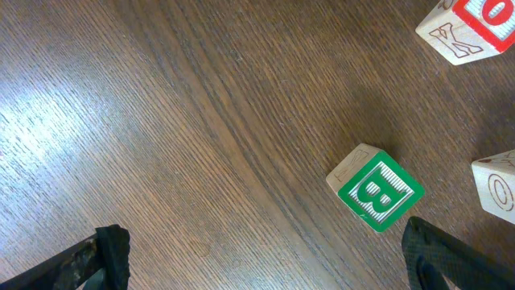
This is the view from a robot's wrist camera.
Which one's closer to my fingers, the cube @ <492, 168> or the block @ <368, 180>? block
